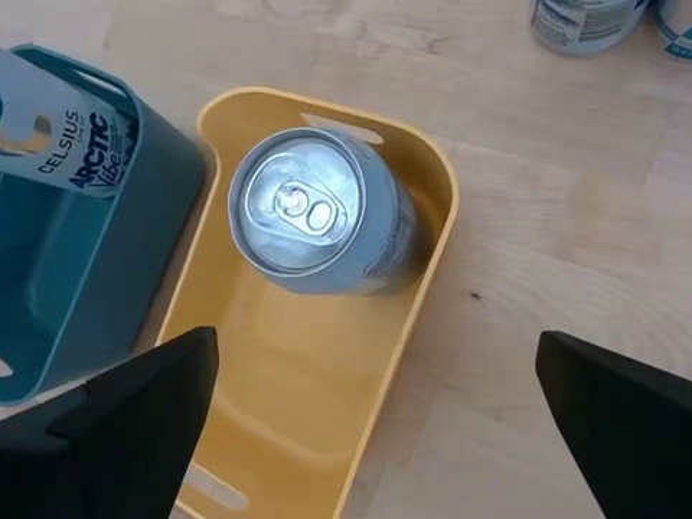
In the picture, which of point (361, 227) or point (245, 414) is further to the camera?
point (245, 414)

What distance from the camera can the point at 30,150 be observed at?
21.5 cm

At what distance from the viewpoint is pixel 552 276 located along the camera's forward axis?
0.254 meters

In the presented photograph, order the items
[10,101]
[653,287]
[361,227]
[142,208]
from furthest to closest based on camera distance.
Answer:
[142,208], [653,287], [10,101], [361,227]

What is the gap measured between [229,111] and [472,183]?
14.1 centimetres

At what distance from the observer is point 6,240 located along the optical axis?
1.133 feet

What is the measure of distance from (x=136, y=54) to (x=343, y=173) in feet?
0.950

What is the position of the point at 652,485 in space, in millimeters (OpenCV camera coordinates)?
(49, 36, 74)

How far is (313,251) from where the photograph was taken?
16.5 cm

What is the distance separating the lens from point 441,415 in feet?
0.872

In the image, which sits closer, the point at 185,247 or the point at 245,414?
the point at 245,414

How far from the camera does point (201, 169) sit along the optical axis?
0.322 m

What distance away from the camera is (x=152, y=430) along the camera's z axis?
75 millimetres

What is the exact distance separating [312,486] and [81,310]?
165 mm

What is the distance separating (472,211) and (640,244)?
86 millimetres

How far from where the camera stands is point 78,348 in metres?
0.273

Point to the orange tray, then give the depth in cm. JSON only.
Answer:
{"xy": [398, 302], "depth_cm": 27.5}

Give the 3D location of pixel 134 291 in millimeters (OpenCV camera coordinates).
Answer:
(-139, 21, 302)
